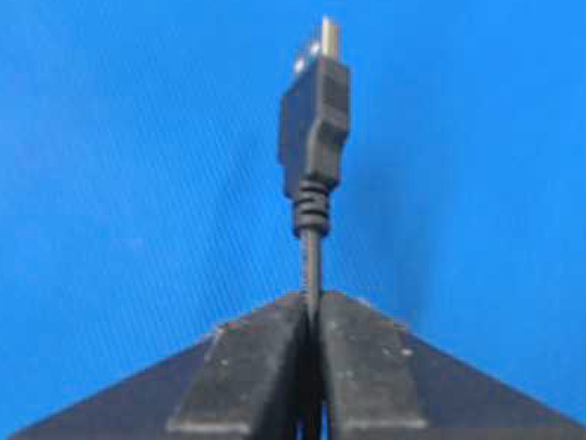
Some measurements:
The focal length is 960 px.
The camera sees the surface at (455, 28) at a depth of 22.8 cm.
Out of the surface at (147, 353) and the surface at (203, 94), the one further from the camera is the surface at (203, 94).
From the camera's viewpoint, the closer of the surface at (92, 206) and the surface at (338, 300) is the surface at (338, 300).
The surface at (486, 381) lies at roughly 10.8 cm from the camera.
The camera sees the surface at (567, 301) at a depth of 19.6 cm.
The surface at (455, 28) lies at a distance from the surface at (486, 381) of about 13.7 cm.
